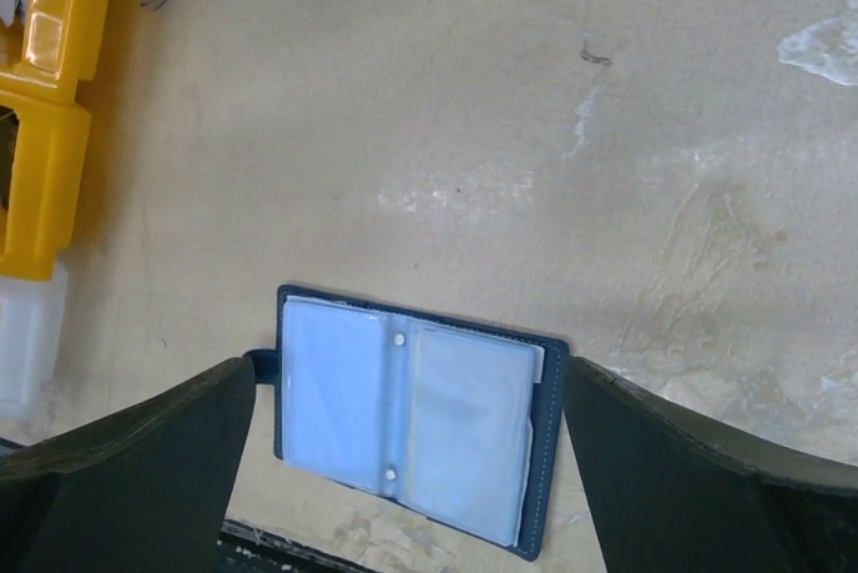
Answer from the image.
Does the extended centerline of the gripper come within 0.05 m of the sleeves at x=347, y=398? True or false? false
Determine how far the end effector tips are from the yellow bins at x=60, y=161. 0.29 m
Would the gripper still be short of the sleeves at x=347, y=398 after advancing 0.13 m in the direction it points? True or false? false
